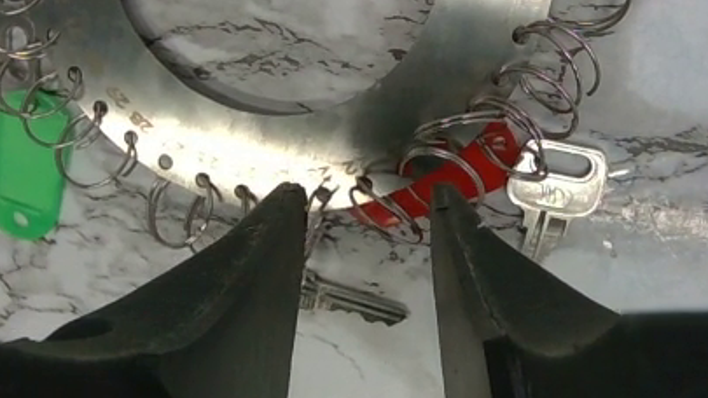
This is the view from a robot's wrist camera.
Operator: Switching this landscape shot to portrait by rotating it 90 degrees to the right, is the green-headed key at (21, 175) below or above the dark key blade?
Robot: Above.
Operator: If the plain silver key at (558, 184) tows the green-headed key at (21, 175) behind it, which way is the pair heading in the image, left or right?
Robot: Right.
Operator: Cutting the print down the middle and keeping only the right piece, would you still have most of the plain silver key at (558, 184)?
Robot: Yes.
